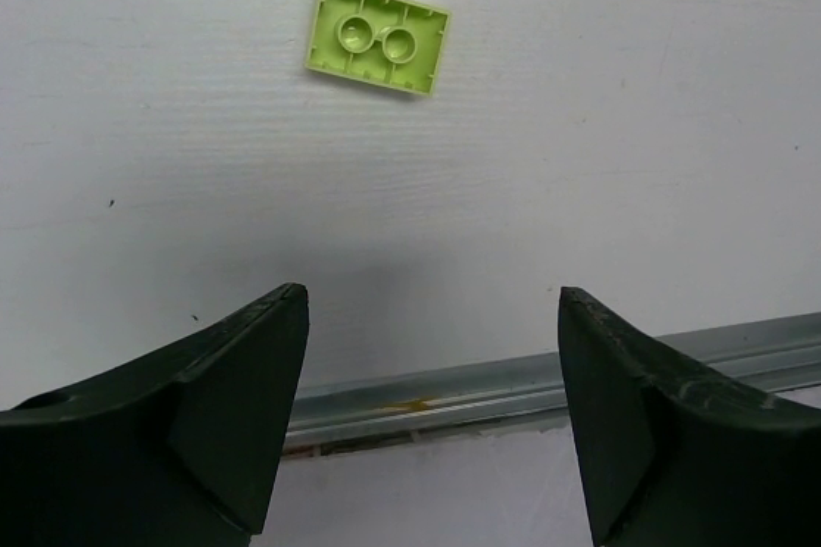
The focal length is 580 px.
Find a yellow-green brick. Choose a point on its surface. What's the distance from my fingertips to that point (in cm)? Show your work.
Where the fingertips would meet: at (430, 298), depth ~ 14.9 cm
Yellow-green brick: at (378, 33), depth ~ 20.9 cm
Forward = object depth - fingertip depth = 20.9 - 14.9 = 6.0 cm
Right of the fingertips ~ -2.1 cm
Down from the fingertips ~ -9.0 cm
Straight-line distance = sqrt(forward**2 + right**2 + down**2) = sqrt(6.0**2 + (-2.1)**2 + (-9.0)**2) = 11.0 cm
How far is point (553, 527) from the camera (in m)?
0.332
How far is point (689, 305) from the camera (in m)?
0.309
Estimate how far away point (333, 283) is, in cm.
25.6
